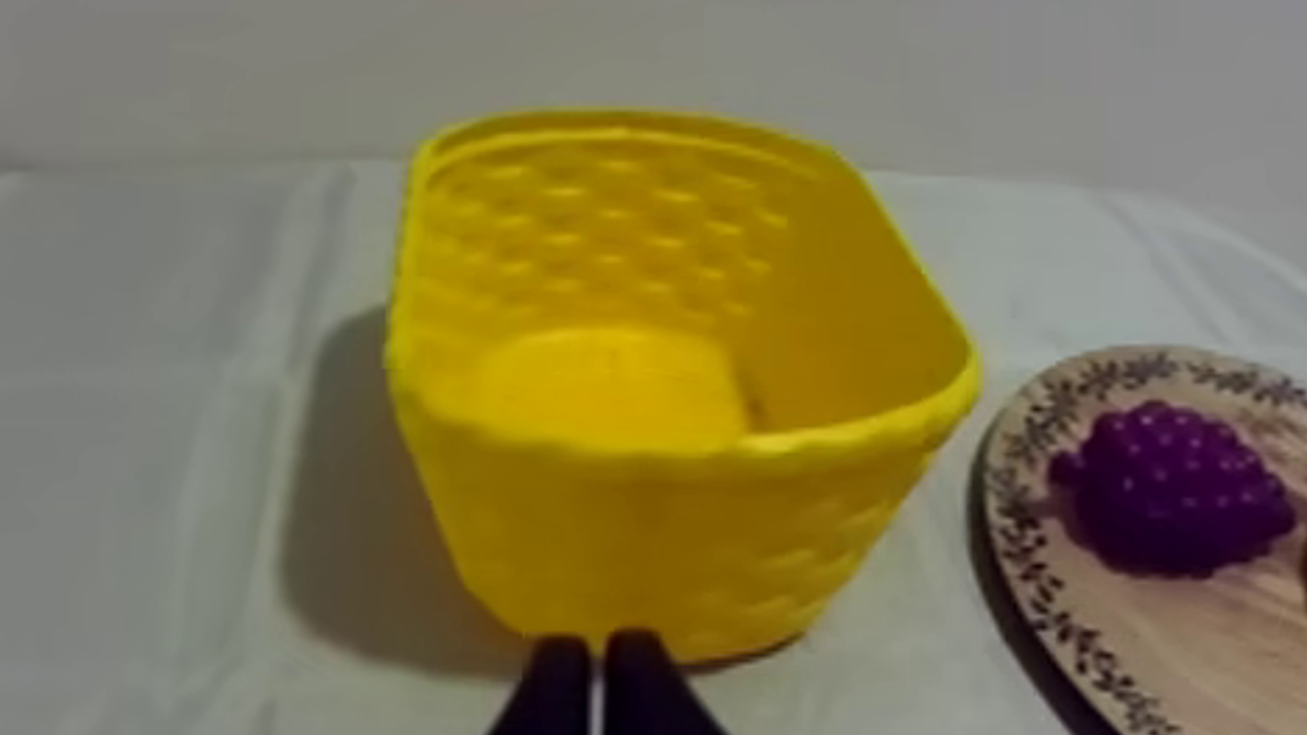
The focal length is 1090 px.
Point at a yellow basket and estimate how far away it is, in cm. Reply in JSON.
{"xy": [682, 367], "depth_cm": 51.2}
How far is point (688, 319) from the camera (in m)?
0.523
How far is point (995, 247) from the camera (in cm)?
64.1
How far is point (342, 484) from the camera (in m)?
0.442
